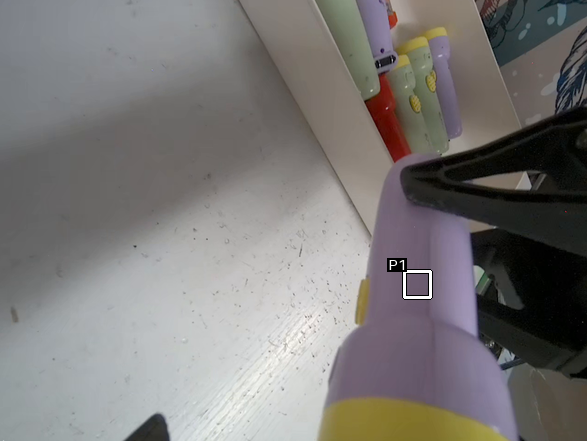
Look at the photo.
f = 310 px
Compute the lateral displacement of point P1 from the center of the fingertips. 29 mm to the right
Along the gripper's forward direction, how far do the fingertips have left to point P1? 15 mm
